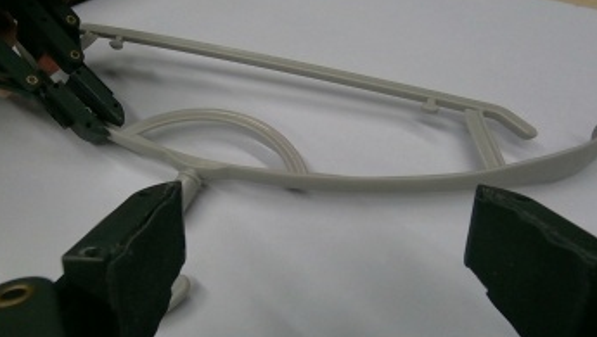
Query: Find the depth of the point at (2, 230). Answer in mm. Answer in JSON.
Result: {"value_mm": 202}
Query: How far away from the viewer does the point at (589, 329) sit, in mm? Answer in JSON.
Result: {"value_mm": 68}
Query: How far is the point at (478, 57) from me, looking through this camera, in mm? Answer in JSON.
Result: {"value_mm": 291}
Query: I'm trying to figure out if the point at (12, 133) or the point at (236, 235) is closer to the camera. Which? Answer in JSON.
Result: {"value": "point at (236, 235)"}
Query: What's the distance from my viewpoint to the point at (551, 182), in mm? Answer in JSON.
Result: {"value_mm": 209}
Query: How far away does the point at (416, 192) sit from the point where this was shot, in mm? Answer in JSON.
Result: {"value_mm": 207}
Query: I want to know how far the point at (2, 230) is from the point at (478, 57). Answer in mm. Answer in JSON.
Result: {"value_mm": 337}
